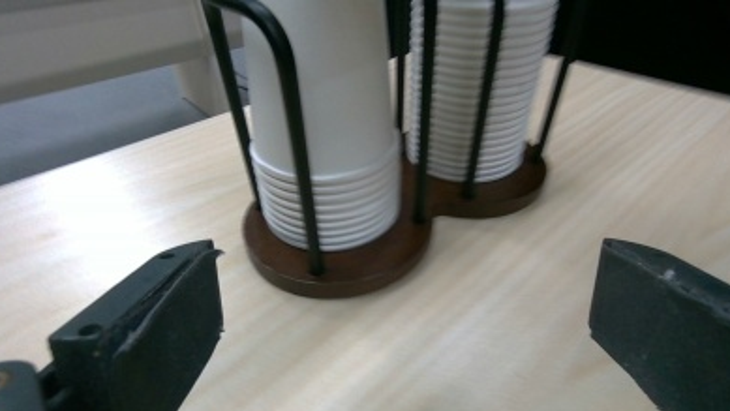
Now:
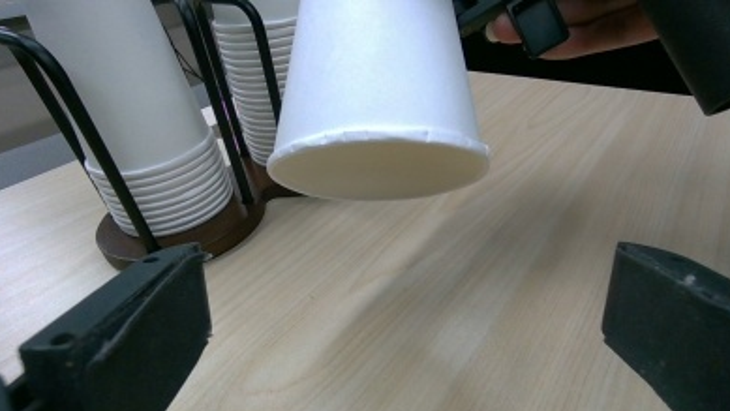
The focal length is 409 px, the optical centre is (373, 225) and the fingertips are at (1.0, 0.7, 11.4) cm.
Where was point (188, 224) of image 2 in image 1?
[356, 241]
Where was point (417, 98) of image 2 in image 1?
out of view
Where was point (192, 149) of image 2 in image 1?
[381, 158]
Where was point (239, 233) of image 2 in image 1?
[411, 261]
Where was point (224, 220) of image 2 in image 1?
[396, 243]
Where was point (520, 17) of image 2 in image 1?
out of view
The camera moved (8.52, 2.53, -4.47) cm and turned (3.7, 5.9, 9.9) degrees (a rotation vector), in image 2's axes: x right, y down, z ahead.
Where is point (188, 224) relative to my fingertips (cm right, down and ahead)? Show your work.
Match in image 1: (356, 241)
Lens distortion: small
Without the rotation = (356, 241) rotated by (-3.7, -5.9, -9.9) degrees = (319, 274)
Parallax in x = 319 - 188 = 131 px
Pixels from centre = 319 - 373 = -54 px
Depth = (focal length · move right - pixels from centre · move ahead) / parallax = (409 · 8.52 - (-54) · (-4.47)) / 131 = (3484.68 - 241.38) / 131 = 3243.3 / 131 = 24.8 cm
Right of the camera = (x - centre x) · depth / focal length = (188 - 373) · 24.8 / 409 = -11.2 cm
Down from the camera = (y - centre y) · depth / focal length = (224 - 225) · 24.8 / 409 = -0.1 cm
From the fingertips = (right, down, depth) - fingertips = (-11.2, -0.1, 24.8) - (1.0, 0.7, 11.4) = (-12.2, -0.8, 13.4) cm
Would the fingertips close on that exact spot? no
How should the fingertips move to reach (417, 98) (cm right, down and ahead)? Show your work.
Match in image 1: out of view, so can't triangulate
Depth by eye ≈ 12.4 cm
Right of the camera = (x - centre x) · depth / focal length = (417 - 373) · 12.4 / 409 = 1.3 cm
Down from the camera = (y - centre y) · depth / focal length = (98 - 225) · 12.4 / 409 = -3.9 cm
From the fingertips = (right, down, depth) - fingertips = (1.3, -3.9, 12.4) - (1.0, 0.7, 11.4) = (0.3, -4.6, 1.0) cm
Would the fingertips close on that exact spot? no
